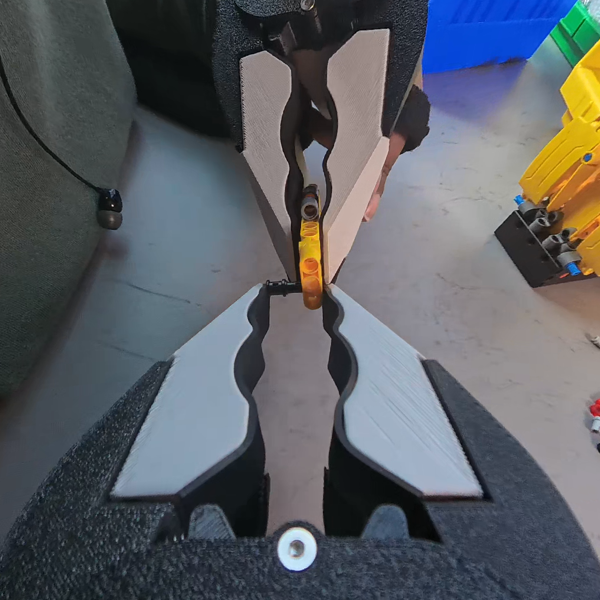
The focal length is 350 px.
**the spot at pixel (496, 185) or the spot at pixel (296, 519) nearer to camera
Reply in plain English.**
That would be the spot at pixel (296, 519).

**which is nearer, the spot at pixel (340, 543) or the spot at pixel (578, 464)
Reply in plain English.**
It's the spot at pixel (340, 543).

**What's the camera's distance to the spot at pixel (349, 354) (centimeters)? Reply in plain English.**
About 9.7 centimeters from the camera.

